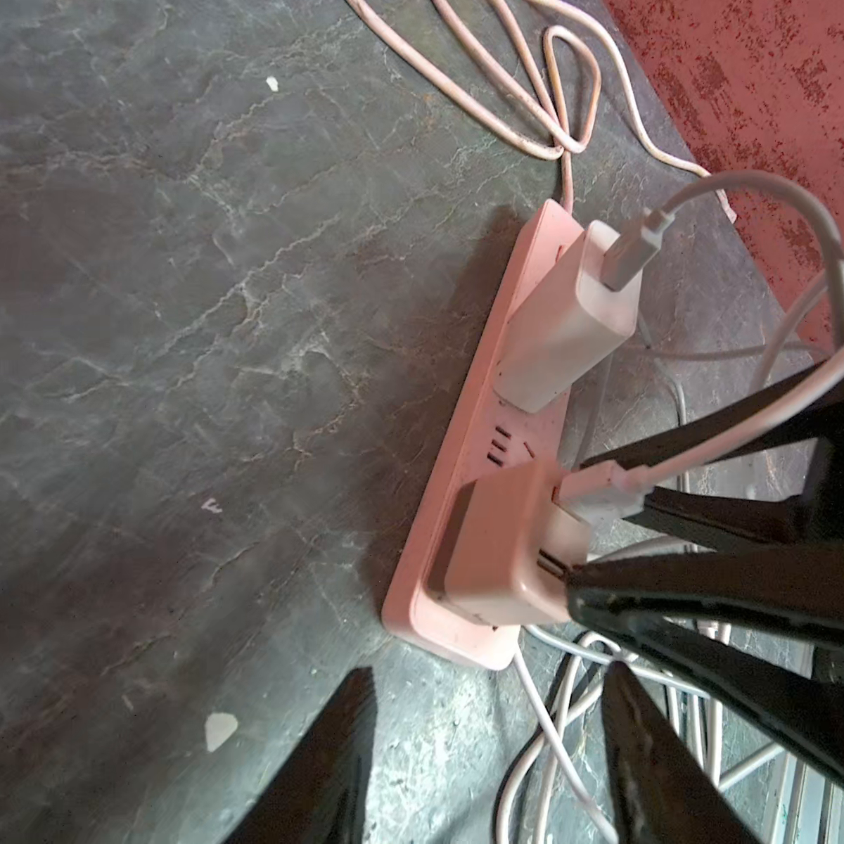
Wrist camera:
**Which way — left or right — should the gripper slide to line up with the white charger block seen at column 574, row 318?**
right

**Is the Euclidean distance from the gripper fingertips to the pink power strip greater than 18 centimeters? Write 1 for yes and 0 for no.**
0

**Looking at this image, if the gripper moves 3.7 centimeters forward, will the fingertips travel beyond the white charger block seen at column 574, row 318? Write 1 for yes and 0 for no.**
0

